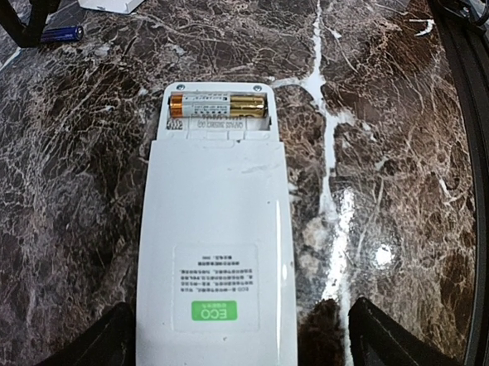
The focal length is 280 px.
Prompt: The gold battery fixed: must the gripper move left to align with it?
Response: yes

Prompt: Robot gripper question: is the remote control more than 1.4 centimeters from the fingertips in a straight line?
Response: yes

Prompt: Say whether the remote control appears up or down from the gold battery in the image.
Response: down

